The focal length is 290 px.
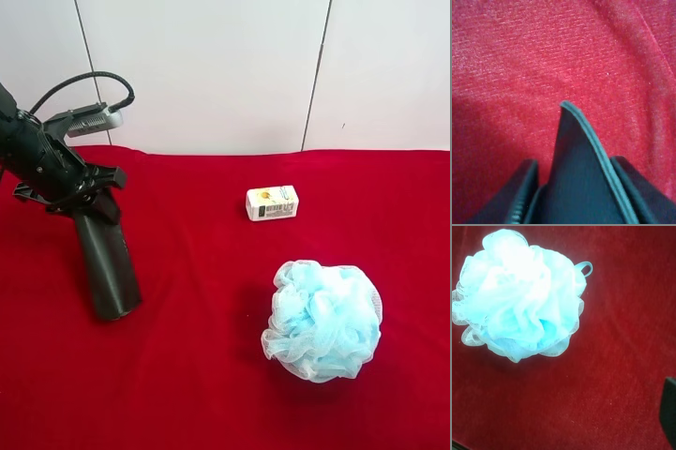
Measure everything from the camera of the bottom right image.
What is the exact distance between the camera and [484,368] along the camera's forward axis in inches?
13.78

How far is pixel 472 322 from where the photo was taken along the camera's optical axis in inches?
11.01

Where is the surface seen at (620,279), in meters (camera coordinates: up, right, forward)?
(0.077, 0.074, 0.383)

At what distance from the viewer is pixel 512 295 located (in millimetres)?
268

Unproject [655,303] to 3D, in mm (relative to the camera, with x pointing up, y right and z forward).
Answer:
(43, 115, 367)

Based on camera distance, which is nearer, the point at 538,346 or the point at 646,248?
the point at 538,346

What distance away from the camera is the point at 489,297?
0.269m

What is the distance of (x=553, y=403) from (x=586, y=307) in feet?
0.422

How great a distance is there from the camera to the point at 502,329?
0.892ft

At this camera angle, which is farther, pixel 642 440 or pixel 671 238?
pixel 671 238

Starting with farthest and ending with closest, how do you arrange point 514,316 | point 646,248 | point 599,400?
point 646,248, point 599,400, point 514,316

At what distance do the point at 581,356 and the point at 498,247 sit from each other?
0.154 meters

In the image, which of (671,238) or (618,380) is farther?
(671,238)

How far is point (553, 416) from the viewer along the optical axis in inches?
12.76

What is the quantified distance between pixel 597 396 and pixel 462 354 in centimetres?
17.6

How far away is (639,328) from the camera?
35.6 cm

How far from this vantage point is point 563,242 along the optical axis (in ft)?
1.349

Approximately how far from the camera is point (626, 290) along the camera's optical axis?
37.6cm

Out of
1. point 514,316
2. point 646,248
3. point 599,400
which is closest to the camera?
point 514,316

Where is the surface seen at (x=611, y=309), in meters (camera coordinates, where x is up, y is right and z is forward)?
(0.037, 0.060, 0.368)

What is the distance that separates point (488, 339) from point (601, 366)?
0.136 m

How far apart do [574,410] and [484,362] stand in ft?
0.411

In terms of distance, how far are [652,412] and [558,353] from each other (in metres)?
0.123
